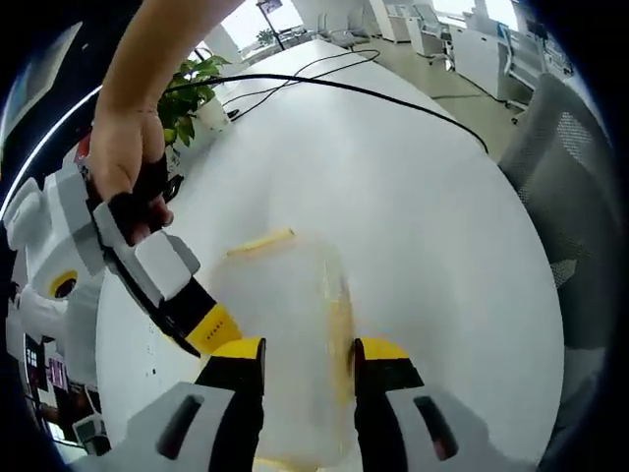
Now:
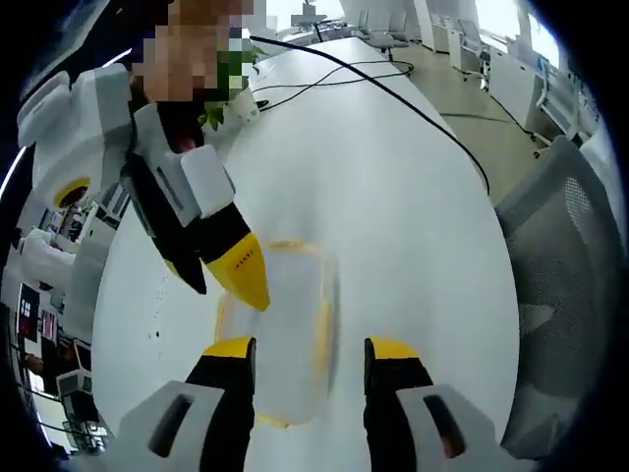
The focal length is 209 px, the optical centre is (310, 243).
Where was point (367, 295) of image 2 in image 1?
[382, 287]
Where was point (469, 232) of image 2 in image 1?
[478, 194]
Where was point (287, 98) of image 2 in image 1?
[257, 103]
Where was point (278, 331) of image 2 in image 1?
[284, 350]
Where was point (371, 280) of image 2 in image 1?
[384, 268]
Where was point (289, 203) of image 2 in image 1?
[273, 202]
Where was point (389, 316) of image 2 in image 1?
[414, 306]
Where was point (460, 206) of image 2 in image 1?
[461, 169]
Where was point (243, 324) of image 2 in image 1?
hidden
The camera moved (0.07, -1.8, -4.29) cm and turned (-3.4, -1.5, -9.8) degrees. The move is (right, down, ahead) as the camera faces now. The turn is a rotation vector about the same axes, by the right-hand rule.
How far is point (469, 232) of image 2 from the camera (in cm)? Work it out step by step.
Match in image 1: (478, 194)
Lens distortion: too large to triangulate
Estimated depth ≈ 21.3 cm
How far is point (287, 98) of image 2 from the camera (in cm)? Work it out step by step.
Match in image 1: (257, 103)
Lens distortion: too large to triangulate
Estimated depth ≈ 52.7 cm
